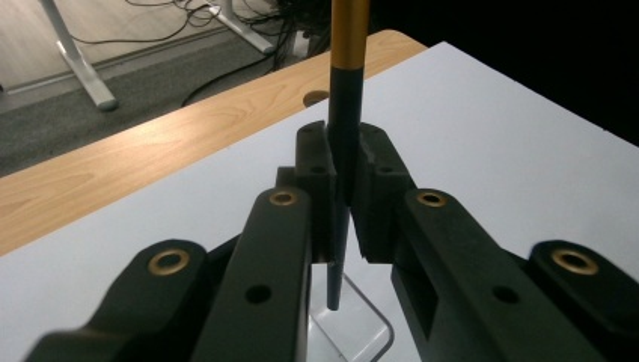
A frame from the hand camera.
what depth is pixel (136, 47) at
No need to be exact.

152 cm

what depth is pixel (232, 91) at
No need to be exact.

41 cm

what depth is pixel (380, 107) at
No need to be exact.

39 cm

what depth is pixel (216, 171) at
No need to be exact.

30 cm

